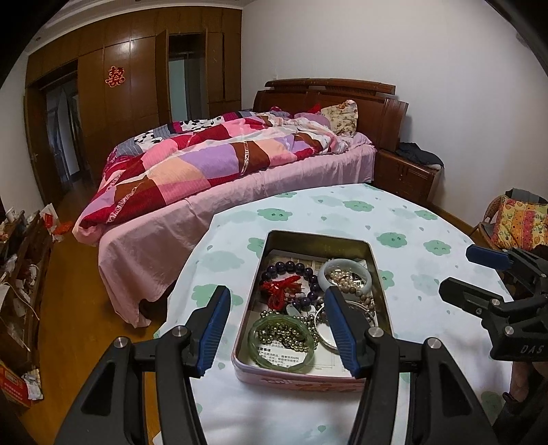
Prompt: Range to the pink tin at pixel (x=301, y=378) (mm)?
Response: 138

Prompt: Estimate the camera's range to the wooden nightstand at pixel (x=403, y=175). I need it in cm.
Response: 137.7

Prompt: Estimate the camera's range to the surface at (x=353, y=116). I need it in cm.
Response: 154.6

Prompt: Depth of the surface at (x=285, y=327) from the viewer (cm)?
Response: 20.8

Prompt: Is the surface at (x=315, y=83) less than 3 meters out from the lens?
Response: Yes

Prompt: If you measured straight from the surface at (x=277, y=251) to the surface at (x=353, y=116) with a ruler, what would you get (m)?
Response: 1.755

